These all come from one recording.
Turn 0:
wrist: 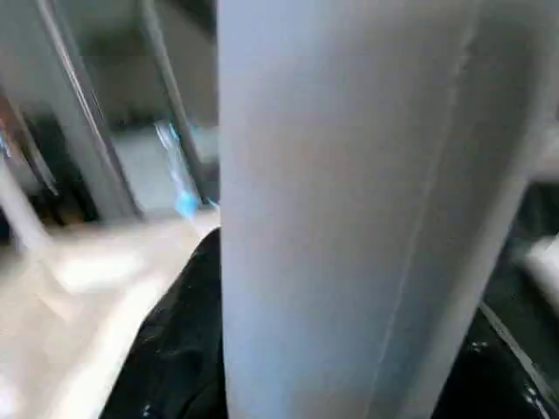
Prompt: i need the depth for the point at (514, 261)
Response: ~0.373 m

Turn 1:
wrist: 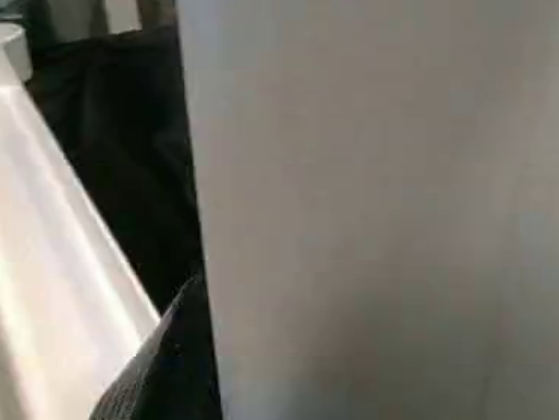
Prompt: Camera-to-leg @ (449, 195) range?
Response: ~0.048 m

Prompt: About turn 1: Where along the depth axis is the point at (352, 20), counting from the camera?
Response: ~0.045 m

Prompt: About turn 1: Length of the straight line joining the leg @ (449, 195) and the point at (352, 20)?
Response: ~0.016 m

